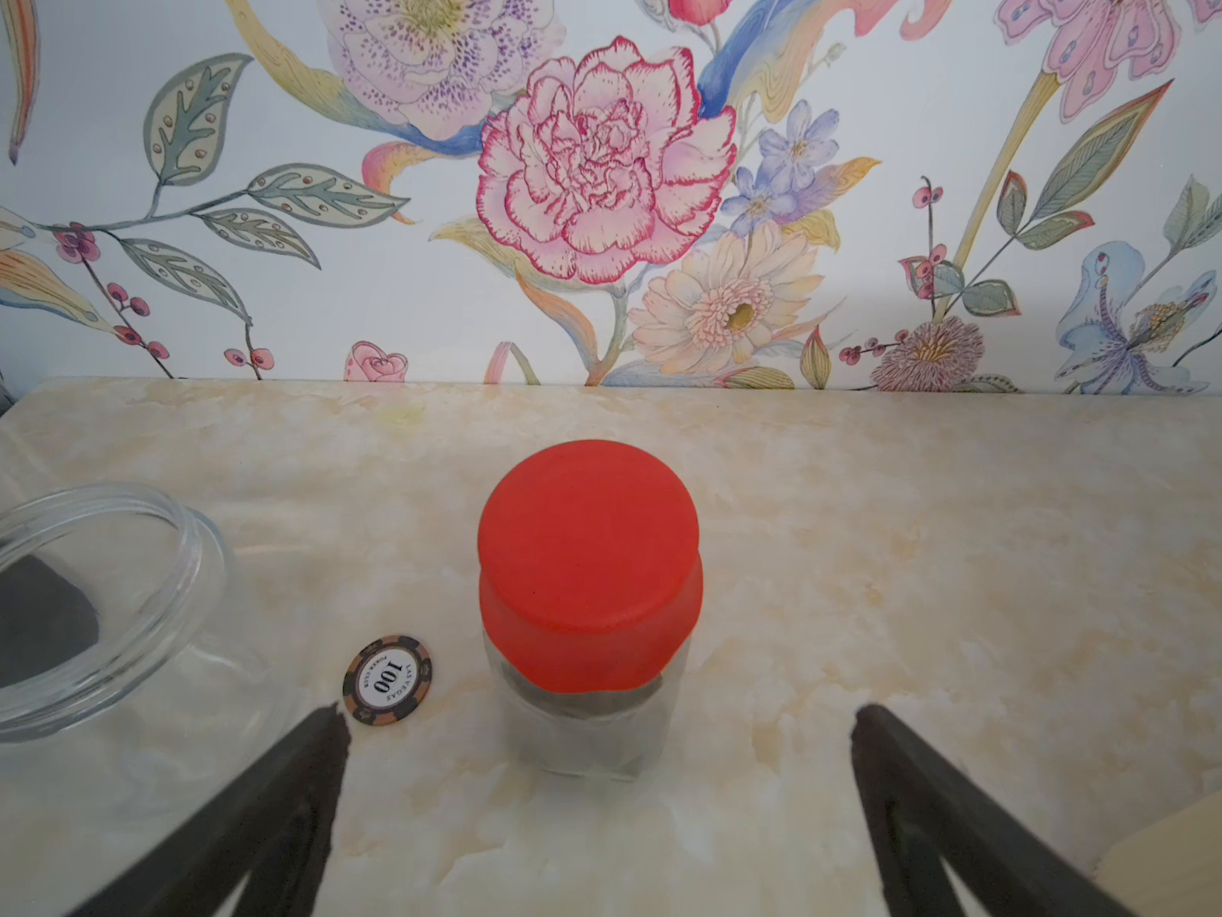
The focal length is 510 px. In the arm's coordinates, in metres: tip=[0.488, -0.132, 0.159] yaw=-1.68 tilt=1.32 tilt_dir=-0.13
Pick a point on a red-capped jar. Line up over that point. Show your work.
Red-capped jar: at (591, 604)
Spot straight below the gripper: (567, 908)
Error right in the picture ≈ -0.002 m
Error up in the picture ≈ 0.036 m
Picture right, in the arm's axes = (cos(yaw), sin(yaw)) = (cos(-1.68), sin(-1.68)) = (-0.109, -0.994)
Picture up, in the arm's axes = (-sin(yaw), cos(yaw)) = (0.994, -0.109)
Move = error right × picture right + error up × picture up = -0.002 × (-0.109, -0.994) + 0.036 × (0.994, -0.109) = (0.036, -0.002) m
New position = tip + move = (0.488, -0.132) + (0.036, -0.002) = (0.524, -0.134) m
Distance to move = √(0.036² + (-0.002)²) = 0.036 m
Lined up before the move (within 0.02 m)? 0.036 ≥ 0.02, so no
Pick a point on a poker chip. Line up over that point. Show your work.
Poker chip: at (389, 681)
Spot straight below the gripper: (567, 908)
Error right in the picture ≈ -0.089 m
Error up in the picture ≈ 0.077 m
Picture right, in the arm's axes = (cos(yaw), sin(yaw)) = (cos(-1.68), sin(-1.68)) = (-0.109, -0.994)
Picture up, in the arm's axes = (-sin(yaw), cos(yaw)) = (0.994, -0.109)
Move = error right × picture right + error up × picture up = -0.089 × (-0.109, -0.994) + 0.077 × (0.994, -0.109) = (0.086, 0.080) m
New position = tip + move = (0.488, -0.132) + (0.086, 0.080) = (0.574, -0.052) m
Distance to move = √(0.086² + 0.080²) = 0.117 m
Lined up before the move (within 0.02 m)? 0.117 ≥ 0.02, so no
